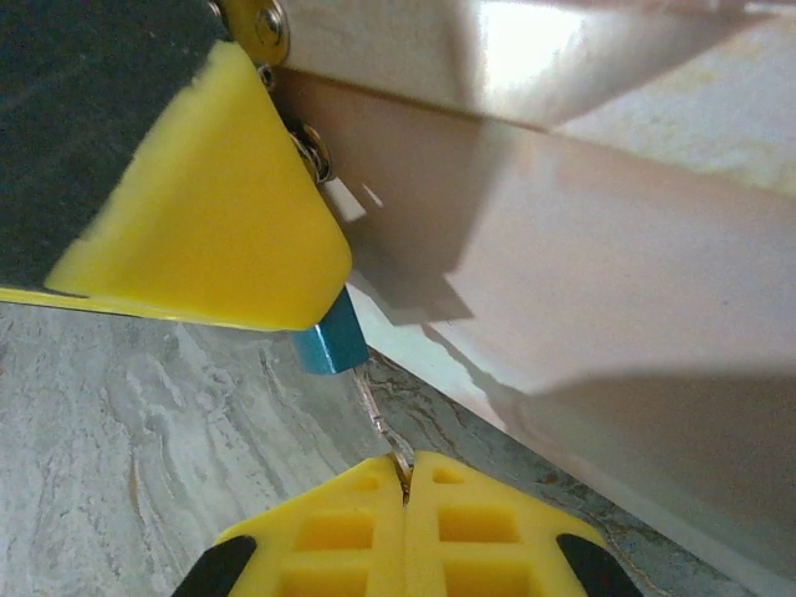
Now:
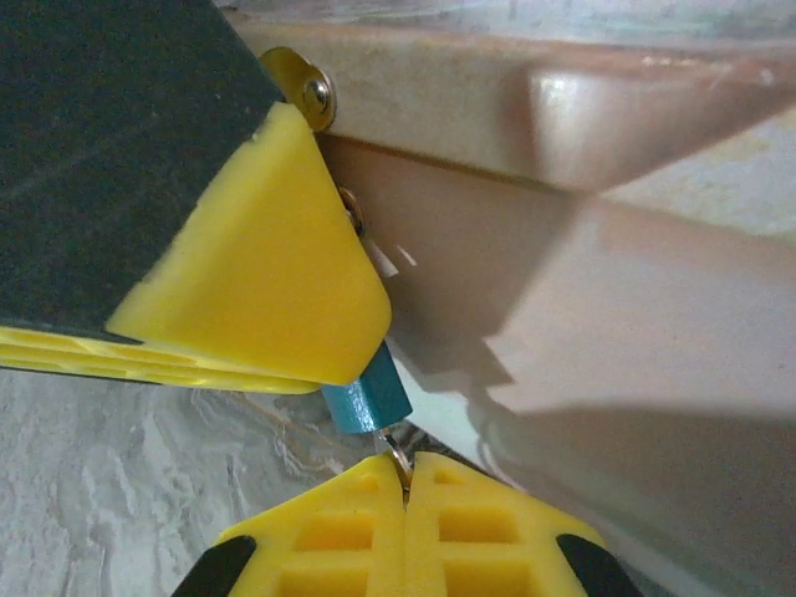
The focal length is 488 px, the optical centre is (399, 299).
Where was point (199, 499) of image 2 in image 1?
[239, 388]
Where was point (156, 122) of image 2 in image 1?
moved
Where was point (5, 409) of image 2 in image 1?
[41, 332]
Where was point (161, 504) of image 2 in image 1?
[205, 395]
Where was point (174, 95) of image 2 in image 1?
moved
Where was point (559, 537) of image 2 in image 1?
on the gripper
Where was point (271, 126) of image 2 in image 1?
moved
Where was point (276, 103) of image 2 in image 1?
moved
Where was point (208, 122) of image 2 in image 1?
moved
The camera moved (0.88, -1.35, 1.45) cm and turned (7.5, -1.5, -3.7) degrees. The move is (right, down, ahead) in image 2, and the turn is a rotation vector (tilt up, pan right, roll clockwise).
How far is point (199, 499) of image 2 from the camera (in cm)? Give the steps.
Match in image 1: (239, 388)
Lens distortion: small
Without the rotation = (239, 388) rotated by (-7.5, 1.5, 3.7) degrees = (241, 444)
Disparity in y = 444 - 499 = -55 px
Pixels from centre = 444 - 299 = 145 px
Depth = (focal length * move down - pixels from centre * move ahead) / disparity = (488 * (-1.35) - 145 * 1.45) / (-55) = (-658.8 - 210.25) / (-55) = -869.05 / (-55) = 15.8 cm
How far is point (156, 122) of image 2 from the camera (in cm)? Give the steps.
Match in image 1: it moved, so can't triangulate
Depth by eye ~ 5.4 cm
